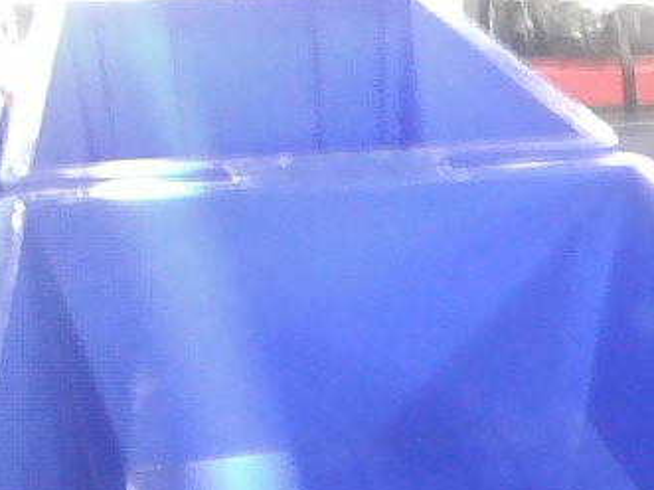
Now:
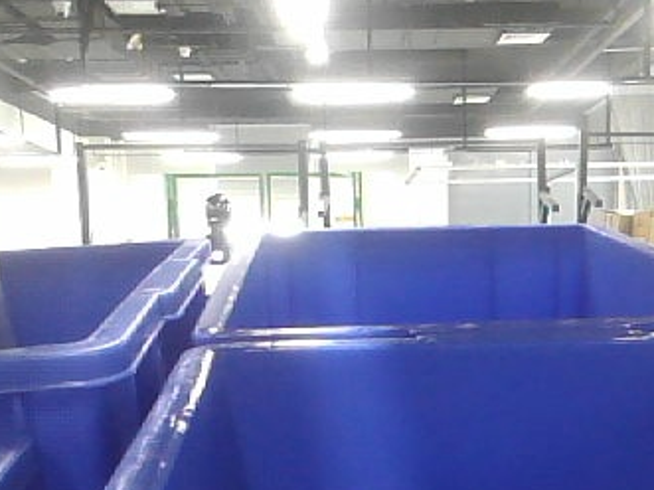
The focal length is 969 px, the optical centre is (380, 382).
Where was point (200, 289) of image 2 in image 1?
[3, 113]
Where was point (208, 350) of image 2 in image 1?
[19, 203]
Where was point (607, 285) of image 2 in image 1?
[431, 66]
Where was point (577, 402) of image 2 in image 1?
[390, 240]
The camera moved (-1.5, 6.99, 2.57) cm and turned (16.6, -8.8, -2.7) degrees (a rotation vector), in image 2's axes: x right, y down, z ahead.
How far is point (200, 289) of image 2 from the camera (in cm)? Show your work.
In image 1: (3, 113)
Lens distortion: small
Corrected for the turn = (3, 113) rotated by (-16.6, 8.8, 2.7) degrees = (183, 393)
Disparity in y = 393 - 289 = 104 px
Pixels from centre = 393 - 382 = 11 px
Depth = (focal length * move down - pixels from centre * move ahead) / disparity = (969 * 6.99 - 11 * 2.57) / 104 = (6773.31 - 28.27) / 104 = 6745.04 / 104 = 64.9 cm
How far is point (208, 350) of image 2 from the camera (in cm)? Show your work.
In image 1: (19, 203)
Lens distortion: small
Corrected for the turn = (19, 203) rotated by (-16.6, 8.8, 2.7) degrees = (186, 476)
Disparity in y = 476 - 350 = 126 px
Pixels from centre = 476 - 382 = 94 px
Depth = (focal length * move down - pixels from centre * move ahead) / disparity = (969 * 6.99 - 94 * 2.57) / 126 = (6773.31 - 241.58) / 126 = 6531.73 / 126 = 51.8 cm
